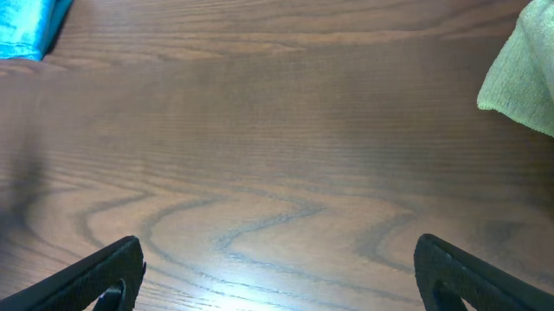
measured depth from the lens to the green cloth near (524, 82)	236 millimeters.
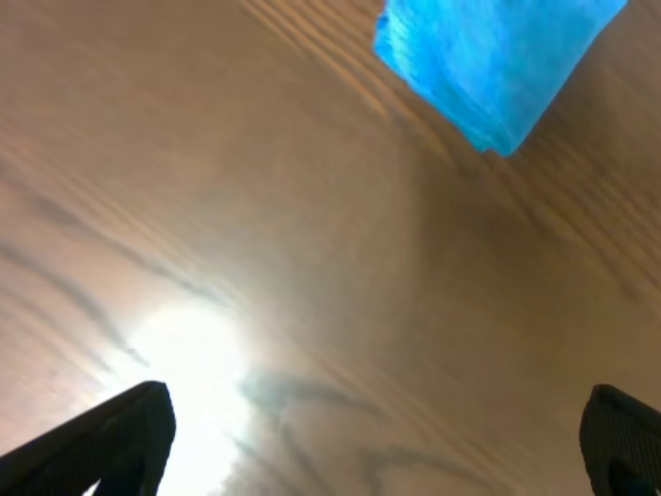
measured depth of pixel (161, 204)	329 millimeters.
